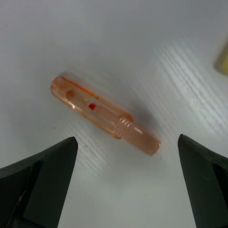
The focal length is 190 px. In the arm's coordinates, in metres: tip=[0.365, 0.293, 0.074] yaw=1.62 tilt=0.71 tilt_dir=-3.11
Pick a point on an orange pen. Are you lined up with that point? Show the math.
Orange pen: at (105, 115)
Going straight down, the gripper lands at: (128, 130)
Offset right in the picture ≈ -0.021 m
Offset up in the picture ≈ 0.014 m
Picture right, in the arm's axes = (cos(yaw), sin(yaw)) = (cos(1.62), sin(1.62)) = (-0.049, 0.999)
Picture up, in the arm's axes = (-sin(yaw), cos(yaw)) = (-0.999, -0.049)
Move = offset right · picture right + offset up · picture up = -0.021 · (-0.049, 0.999) + 0.014 · (-0.999, -0.049) = (-0.013, -0.022) m
Goal = tip + move = (0.365, 0.293) + (-0.013, -0.022) = (0.352, 0.271) m
Length of the move = √((-0.013)² + (-0.022)²) = 0.026 m
Lined up (within 0.02 m)? 0.026 ≥ 0.02, so no
